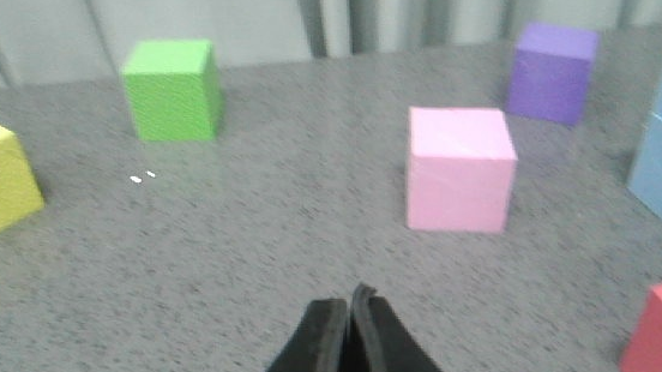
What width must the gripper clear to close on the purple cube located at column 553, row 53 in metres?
0.060 m
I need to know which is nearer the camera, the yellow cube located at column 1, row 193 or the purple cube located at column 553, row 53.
The yellow cube
